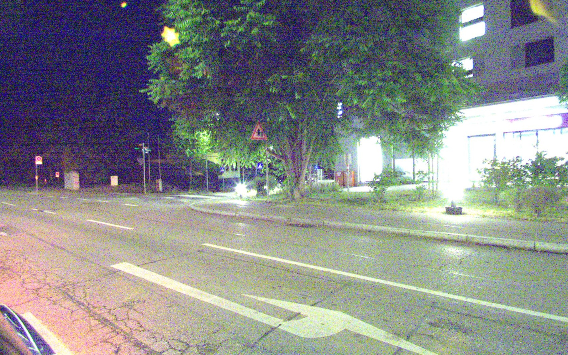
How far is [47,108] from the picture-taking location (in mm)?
37098

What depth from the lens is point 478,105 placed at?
1611cm

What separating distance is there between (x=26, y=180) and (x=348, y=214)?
48095 millimetres

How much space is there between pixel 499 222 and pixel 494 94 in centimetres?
1380

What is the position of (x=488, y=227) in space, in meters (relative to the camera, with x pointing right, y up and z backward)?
(4.50, -1.06, -7.08)

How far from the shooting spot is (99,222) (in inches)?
372

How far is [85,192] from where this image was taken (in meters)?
27.2

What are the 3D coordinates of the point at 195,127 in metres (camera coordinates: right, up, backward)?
(-4.06, 2.21, -14.20)

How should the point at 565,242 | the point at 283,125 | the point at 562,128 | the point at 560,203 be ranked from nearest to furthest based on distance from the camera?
1. the point at 565,242
2. the point at 560,203
3. the point at 283,125
4. the point at 562,128

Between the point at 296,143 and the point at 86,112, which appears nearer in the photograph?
the point at 296,143

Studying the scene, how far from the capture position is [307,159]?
12563 millimetres

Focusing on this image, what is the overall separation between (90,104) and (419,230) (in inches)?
1205

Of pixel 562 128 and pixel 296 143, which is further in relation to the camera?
pixel 562 128

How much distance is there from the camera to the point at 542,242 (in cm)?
569

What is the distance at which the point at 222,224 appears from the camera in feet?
28.9

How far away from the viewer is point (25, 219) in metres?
10.4

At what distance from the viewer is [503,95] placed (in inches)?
604

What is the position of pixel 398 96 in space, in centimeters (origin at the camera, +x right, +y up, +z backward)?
(299, 206, -829)

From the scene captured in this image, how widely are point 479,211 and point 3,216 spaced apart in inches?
638

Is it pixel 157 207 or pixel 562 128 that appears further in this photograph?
pixel 562 128

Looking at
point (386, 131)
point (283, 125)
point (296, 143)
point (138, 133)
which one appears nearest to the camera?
point (283, 125)

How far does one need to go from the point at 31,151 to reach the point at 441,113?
4140 centimetres

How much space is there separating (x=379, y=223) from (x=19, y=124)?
178 ft
